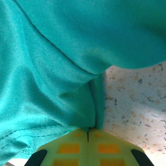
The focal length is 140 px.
How far from the camera would you say the teal cloth at pixel 44,69 is? No need to be exact. Tell me briefly.
Answer:
Looks like 7 cm.
How far away does the spot at pixel 67,84 sit from the point where this was shot? No need to be exact. Tell me briefly.
Answer:
Somewhere near 7 cm.
Tell me if the spot at pixel 48,135 is beyond 5 cm from the camera. (yes/no)
Answer:
Yes
Depth to the spot at pixel 64,47, please. No need to be exact. Tell me briefly.
Answer:
Around 6 cm.
